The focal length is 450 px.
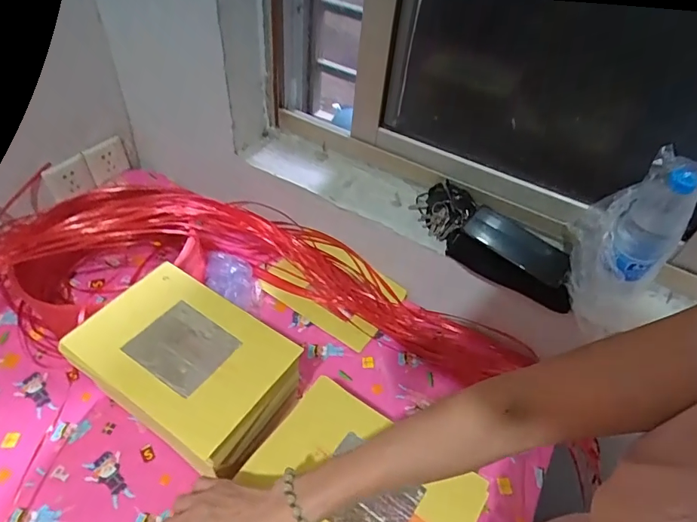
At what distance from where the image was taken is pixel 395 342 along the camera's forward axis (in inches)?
29.52

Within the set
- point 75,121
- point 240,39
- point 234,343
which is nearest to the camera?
point 234,343

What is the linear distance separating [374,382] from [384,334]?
89 mm

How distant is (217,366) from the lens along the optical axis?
520mm

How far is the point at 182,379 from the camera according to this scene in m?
0.505

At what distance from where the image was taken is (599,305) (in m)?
0.656

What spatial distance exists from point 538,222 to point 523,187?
6.3 cm

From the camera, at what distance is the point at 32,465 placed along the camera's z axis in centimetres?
59.0

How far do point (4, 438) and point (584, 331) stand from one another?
83.3 centimetres

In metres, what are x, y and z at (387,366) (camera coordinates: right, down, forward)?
(0.062, 0.170, 0.726)

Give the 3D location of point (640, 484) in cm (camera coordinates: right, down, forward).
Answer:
(18.0, 13.8, 27.8)

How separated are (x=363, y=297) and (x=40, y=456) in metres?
0.516

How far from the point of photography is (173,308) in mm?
566

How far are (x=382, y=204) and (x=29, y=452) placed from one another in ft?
2.080

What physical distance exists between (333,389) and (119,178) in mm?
737

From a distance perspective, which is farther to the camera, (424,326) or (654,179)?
(424,326)

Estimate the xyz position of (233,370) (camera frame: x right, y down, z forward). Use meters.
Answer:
(-0.132, 0.126, 0.517)

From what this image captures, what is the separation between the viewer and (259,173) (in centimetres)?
86.9

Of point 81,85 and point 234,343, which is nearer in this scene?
point 234,343

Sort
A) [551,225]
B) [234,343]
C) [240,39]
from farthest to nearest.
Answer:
[240,39], [551,225], [234,343]

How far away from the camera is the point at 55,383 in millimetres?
667

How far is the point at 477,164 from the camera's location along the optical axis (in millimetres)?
736

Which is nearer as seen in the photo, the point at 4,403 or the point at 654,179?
the point at 654,179
